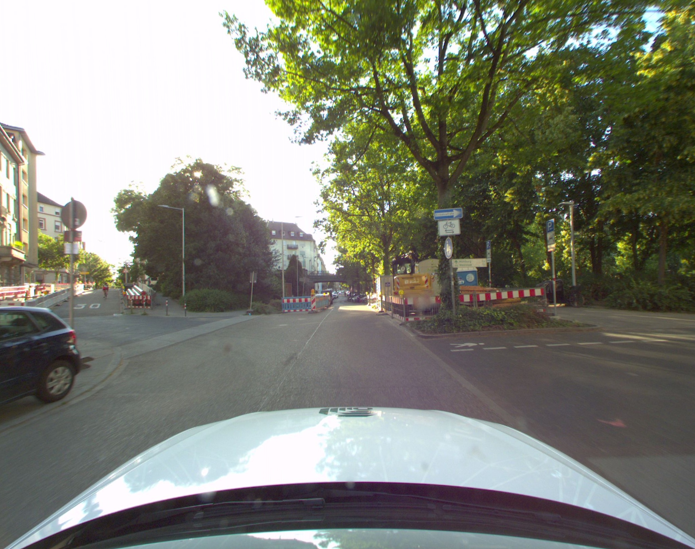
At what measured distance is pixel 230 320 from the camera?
16.4m

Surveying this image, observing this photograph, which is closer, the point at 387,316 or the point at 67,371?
the point at 67,371

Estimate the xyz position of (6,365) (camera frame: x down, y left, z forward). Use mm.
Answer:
(1117, 4254, 3965)

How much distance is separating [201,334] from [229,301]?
43.3ft

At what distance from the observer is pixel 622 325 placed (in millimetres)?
9310

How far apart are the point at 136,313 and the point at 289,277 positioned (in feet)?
110

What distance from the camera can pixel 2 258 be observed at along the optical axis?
1214 inches

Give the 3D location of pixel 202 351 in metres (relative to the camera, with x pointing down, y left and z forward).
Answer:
(1.94, 3.71, 8.20)

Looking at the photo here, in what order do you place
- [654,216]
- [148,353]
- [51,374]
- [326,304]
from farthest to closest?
1. [326,304]
2. [654,216]
3. [148,353]
4. [51,374]

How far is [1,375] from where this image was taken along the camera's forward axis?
395cm

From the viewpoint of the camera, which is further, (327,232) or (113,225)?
(113,225)

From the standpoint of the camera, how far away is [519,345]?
24.5 ft

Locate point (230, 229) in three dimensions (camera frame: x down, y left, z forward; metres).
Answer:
(-3.63, 9.71, 26.97)

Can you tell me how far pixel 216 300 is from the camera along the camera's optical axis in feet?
74.0

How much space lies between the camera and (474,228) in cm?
2838

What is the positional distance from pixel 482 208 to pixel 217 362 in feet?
78.6

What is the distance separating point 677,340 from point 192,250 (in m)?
25.5

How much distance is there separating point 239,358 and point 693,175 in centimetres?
1687

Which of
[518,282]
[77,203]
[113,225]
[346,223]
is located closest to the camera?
[77,203]

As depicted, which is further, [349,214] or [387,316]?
[349,214]

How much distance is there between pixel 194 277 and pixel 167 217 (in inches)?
216

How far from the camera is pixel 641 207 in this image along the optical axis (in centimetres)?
1178

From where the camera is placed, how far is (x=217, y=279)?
25.9 meters
